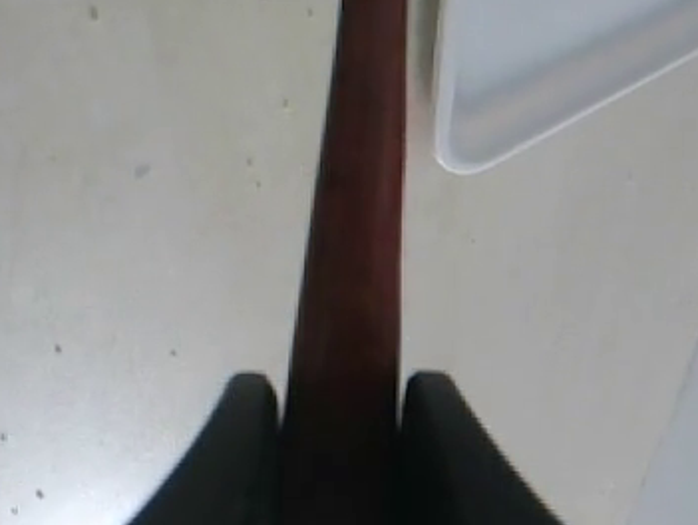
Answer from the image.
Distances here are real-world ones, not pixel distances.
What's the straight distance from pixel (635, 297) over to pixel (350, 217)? 472 millimeters.
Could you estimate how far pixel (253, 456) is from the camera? 96 millimeters.
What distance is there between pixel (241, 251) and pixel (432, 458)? 212 millimeters.
